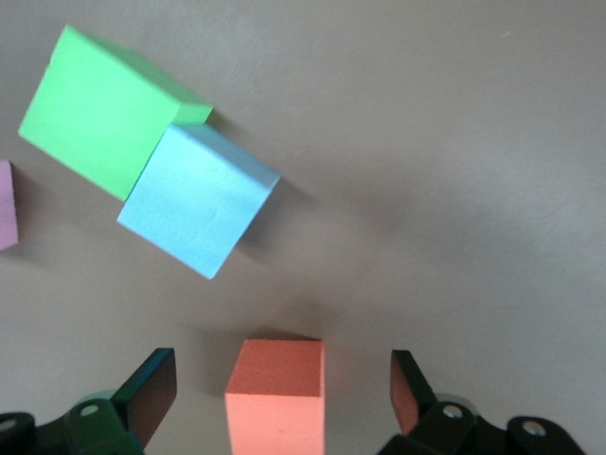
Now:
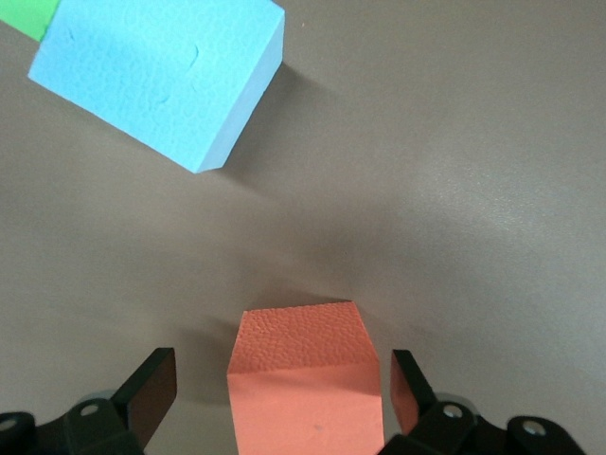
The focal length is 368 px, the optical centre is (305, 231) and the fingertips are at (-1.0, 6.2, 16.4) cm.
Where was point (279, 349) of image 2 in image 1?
[262, 377]
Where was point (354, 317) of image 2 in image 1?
[318, 356]
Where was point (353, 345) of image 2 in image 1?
[310, 381]
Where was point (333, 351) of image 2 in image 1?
[296, 384]
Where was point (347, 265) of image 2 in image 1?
[318, 318]
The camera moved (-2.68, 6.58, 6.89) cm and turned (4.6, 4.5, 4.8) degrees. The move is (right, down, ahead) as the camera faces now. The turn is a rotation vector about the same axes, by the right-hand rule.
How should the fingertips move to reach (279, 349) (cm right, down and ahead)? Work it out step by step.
Match in image 1: (262, 377)
Lens distortion: small
With the camera's turn undone = (262, 377) rotated by (-4.6, -4.5, -4.8) degrees = (245, 419)
Shift in y = 419 - 349 = 70 px
Pixels from centre = 419 - 231 = 188 px
Depth = (focal length * move down - pixels from centre * move ahead) / shift = (368 * 6.58 - 188 * 6.89) / 70 = (2421.44 - 1295.32) / 70 = 1126.12 / 70 = 16.1 cm
Right of the camera = (x - centre x) * depth / focal length = (279 - 305) * 16.1 / 368 = -1.1 cm
Down from the camera = (y - centre y) * depth / focal length = (349 - 231) * 16.1 / 368 = 5.2 cm
From the fingertips = (right, down, depth) - fingertips = (-1.1, 5.2, 16.1) - (-1.0, 6.2, 16.4) = (-0.1, -1.0, -0.3) cm
Between the fingers? maybe
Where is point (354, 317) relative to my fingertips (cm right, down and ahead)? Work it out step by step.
Match in image 1: (318, 356)
Lens distortion: small
With the camera's turn undone = (318, 356) rotated by (-4.6, -4.5, -4.8) degrees = (301, 389)
Shift in y = 389 - 317 = 72 px
Pixels from centre = 389 - 231 = 158 px
Depth = (focal length * move down - pixels from centre * move ahead) / shift = (368 * 6.58 - 158 * 6.89) / 72 = (2421.44 - 1088.62) / 72 = 1332.82 / 72 = 18.5 cm
Right of the camera = (x - centre x) * depth / focal length = (354 - 305) * 18.5 / 368 = 2.5 cm
Down from the camera = (y - centre y) * depth / focal length = (317 - 231) * 18.5 / 368 = 4.3 cm
From the fingertips = (right, down, depth) - fingertips = (2.5, 4.3, 18.5) - (-1.0, 6.2, 16.4) = (3.5, -1.9, 2.1) cm
Between the fingers? no
